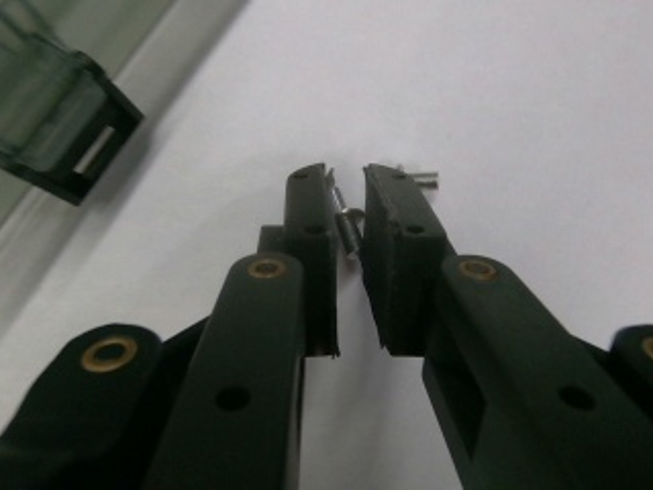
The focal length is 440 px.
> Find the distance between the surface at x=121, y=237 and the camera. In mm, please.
107 mm.
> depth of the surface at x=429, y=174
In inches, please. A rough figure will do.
5 in.
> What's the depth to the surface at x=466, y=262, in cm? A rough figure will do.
8 cm.
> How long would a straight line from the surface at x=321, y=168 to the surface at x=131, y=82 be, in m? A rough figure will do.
0.05 m.
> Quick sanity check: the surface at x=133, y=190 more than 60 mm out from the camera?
Yes.
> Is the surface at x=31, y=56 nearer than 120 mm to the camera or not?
Yes.
